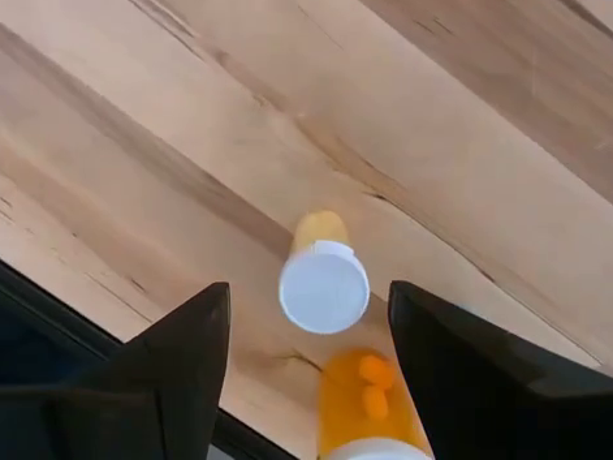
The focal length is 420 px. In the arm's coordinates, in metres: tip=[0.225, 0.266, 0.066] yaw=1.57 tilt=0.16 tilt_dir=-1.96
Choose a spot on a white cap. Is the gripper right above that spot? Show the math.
White cap: pixel (326, 289)
Going straight down, the gripper lands at: (320, 274)
Error right in the image ≈ 0.002 m
Error up in the image ≈ -0.005 m
Image right, in the arm's axes = (cos(yaw), sin(yaw)) = (cos(1.57), sin(1.57)) = (0.001, 1.000)
Image up, in the arm's axes = (-sin(yaw), cos(yaw)) = (-1.000, 0.001)
Move = error right · image right + error up · image up = 0.002 · (0.001, 1.000) + (-0.005) · (-1.000, 0.001) = (0.005, 0.002) m
Target = tip + move = (0.225, 0.266) + (0.005, 0.002) = (0.230, 0.268) m
Length of the move = √(0.005² + 0.002²) = 0.005 m
Lined up (within 0.02 m)? 0.005 < 0.02, so yes
